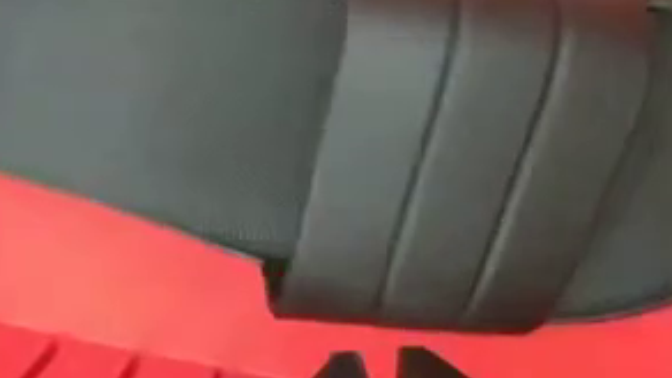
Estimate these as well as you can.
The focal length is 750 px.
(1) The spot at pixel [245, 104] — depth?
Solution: 8.1 inches
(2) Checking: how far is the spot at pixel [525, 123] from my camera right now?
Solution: 6.8 inches
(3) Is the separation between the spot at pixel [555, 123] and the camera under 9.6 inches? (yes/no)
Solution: yes
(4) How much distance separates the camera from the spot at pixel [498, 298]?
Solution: 7.6 inches
